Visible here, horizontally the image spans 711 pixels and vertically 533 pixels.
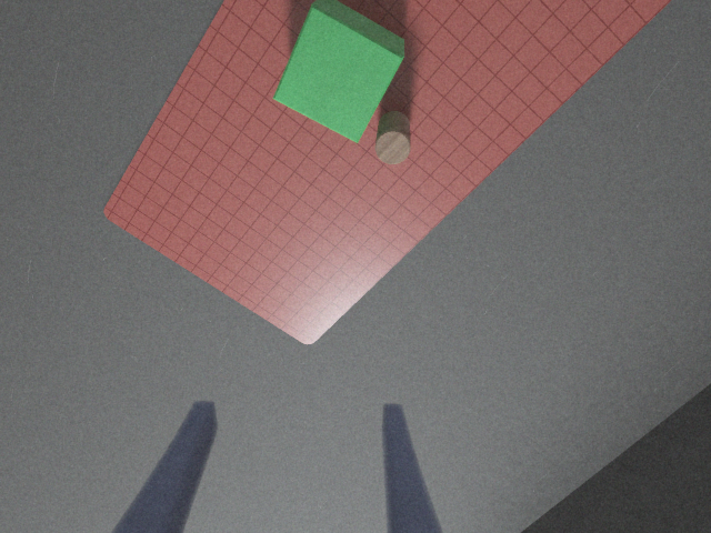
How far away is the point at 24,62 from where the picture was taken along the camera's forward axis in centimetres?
34.5

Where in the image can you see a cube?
(339, 68)

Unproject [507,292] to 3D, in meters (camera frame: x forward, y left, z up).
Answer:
(0.415, -0.122, -0.021)

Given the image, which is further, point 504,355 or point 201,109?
point 504,355

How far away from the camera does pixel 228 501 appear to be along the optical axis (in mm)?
607

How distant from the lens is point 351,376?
1.576 feet

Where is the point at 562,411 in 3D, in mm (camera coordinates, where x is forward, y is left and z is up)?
(483, -194, -136)

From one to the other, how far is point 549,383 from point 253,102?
34.7 centimetres

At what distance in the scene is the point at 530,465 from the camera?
1.735 feet

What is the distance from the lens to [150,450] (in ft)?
1.856

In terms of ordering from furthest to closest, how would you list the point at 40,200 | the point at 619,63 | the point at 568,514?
the point at 568,514 → the point at 40,200 → the point at 619,63

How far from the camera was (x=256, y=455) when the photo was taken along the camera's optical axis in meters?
0.556

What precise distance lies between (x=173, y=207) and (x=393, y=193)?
0.554ft

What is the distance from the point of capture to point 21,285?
0.452 meters

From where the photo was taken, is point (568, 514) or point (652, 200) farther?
point (568, 514)

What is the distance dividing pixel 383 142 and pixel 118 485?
0.536 metres

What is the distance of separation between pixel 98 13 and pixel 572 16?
0.956 feet

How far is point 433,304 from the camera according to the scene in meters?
0.427

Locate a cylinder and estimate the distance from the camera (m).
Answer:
(393, 138), 0.310 m
